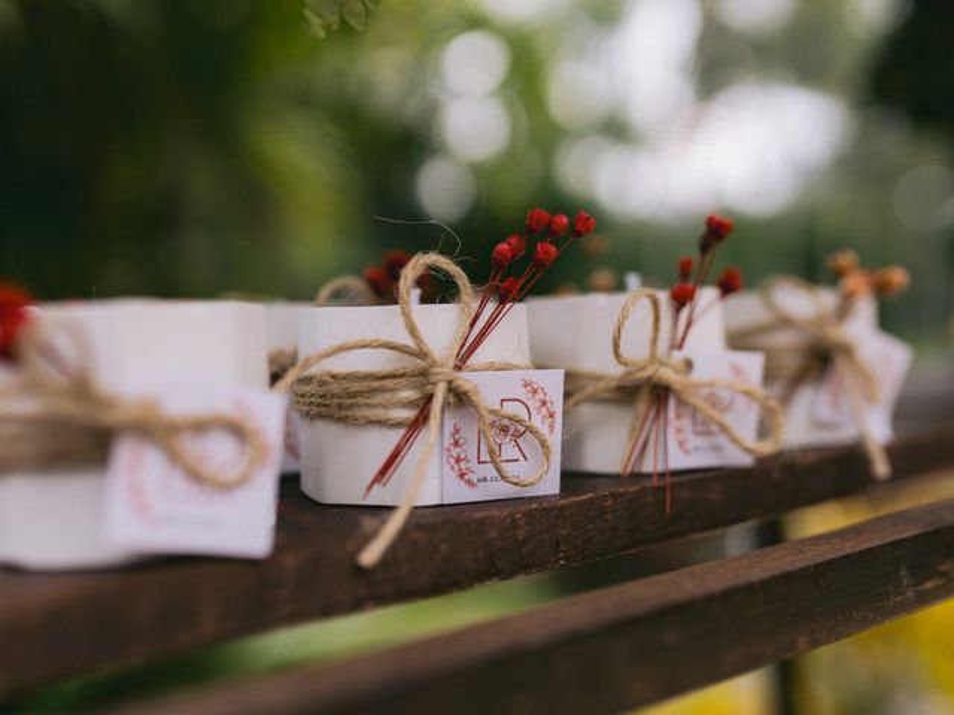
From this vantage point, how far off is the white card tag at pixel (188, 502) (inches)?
Looks like 10.6 inches.
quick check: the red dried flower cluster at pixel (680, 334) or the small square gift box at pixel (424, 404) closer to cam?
That's the small square gift box.
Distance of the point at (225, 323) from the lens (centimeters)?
Looks like 27.8 centimeters.
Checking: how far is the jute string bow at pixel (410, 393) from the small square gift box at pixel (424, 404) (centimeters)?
~0.4 centimeters
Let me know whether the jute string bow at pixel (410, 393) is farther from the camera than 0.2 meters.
Yes
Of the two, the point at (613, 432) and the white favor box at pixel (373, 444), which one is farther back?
The point at (613, 432) is deeper.
